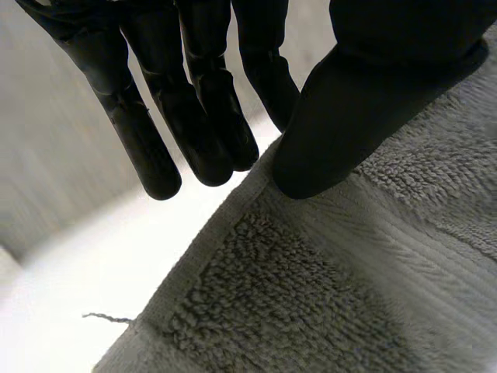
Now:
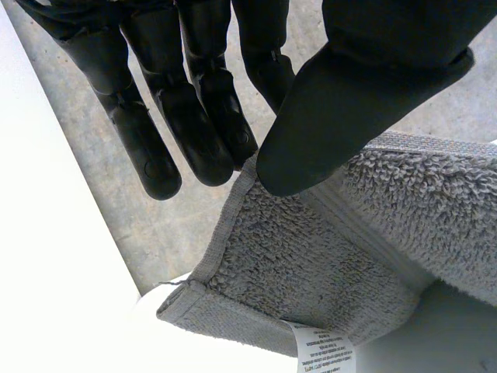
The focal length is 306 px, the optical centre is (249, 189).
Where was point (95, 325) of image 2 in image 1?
out of view
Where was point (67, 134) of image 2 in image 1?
out of view
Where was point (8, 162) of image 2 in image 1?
out of view
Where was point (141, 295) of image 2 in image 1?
[21, 263]
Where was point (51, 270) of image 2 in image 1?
out of view
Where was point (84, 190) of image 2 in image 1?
out of view
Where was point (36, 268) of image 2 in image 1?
out of view
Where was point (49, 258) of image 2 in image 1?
out of view
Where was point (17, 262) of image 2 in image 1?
out of view
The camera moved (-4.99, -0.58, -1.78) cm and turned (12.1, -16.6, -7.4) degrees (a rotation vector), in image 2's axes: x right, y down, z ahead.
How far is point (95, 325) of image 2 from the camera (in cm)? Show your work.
In image 1: out of view, so can't triangulate
Depth ≈ 52.9 cm
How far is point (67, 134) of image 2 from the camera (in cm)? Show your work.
In image 1: out of view, so can't triangulate
Depth ≈ 67.2 cm
